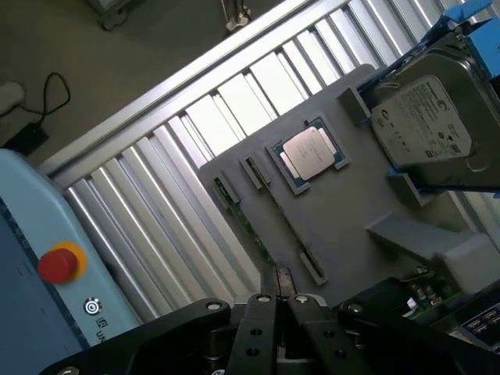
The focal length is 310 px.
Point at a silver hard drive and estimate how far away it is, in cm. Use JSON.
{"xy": [426, 125], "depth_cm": 22.1}
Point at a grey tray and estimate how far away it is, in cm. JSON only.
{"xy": [351, 219], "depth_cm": 31.3}
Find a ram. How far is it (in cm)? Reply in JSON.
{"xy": [251, 234], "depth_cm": 31.6}
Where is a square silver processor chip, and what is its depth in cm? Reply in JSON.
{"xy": [306, 153], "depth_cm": 29.6}
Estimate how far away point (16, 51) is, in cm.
115.7
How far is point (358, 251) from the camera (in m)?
0.31
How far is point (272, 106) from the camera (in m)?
0.32
